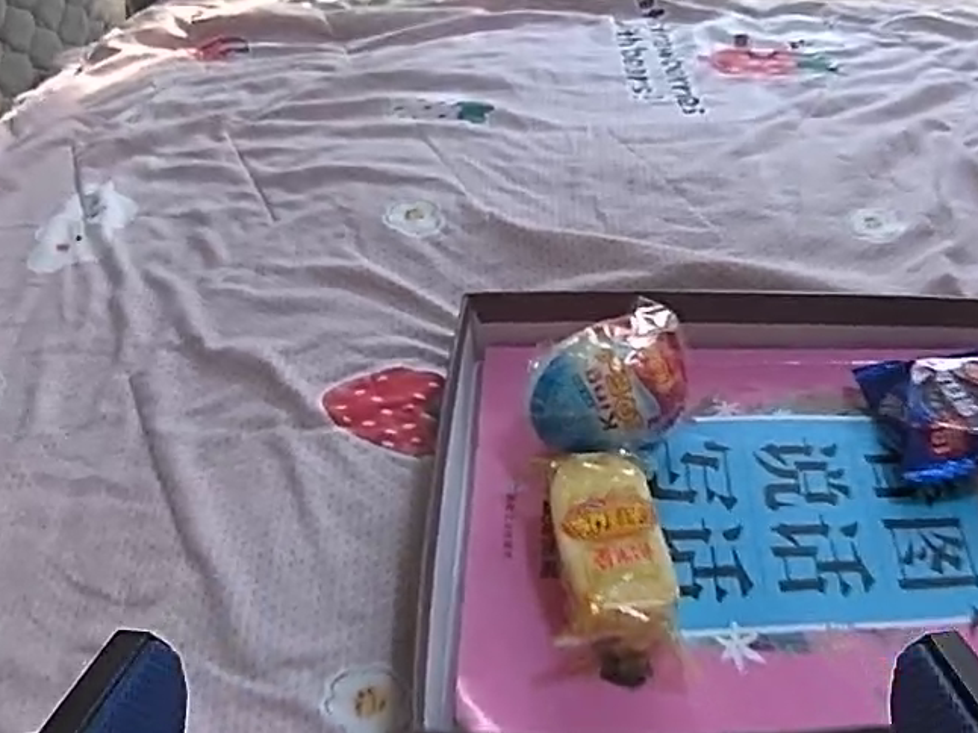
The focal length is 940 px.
Query: To reach the shallow box lid tray at x=450, y=465, does the yellow packet at x=604, y=548 need to go left or right, judging by the image?
Result: left
Query: Is the yellow packet at x=604, y=548 under 6 centimetres wide?
Result: Yes
Query: left or right: which way must the blue packet at x=945, y=415 shift to be centred horizontally in the frame?
Result: left
Query: Image-space vertical direction needed to move the yellow packet at x=604, y=548 onto the round foil snack at x=609, y=374: up or down?
Result: up
Query: Is the round foil snack at x=609, y=374 too wide for gripper fingers that max out at 9.2 centimetres?
Result: No
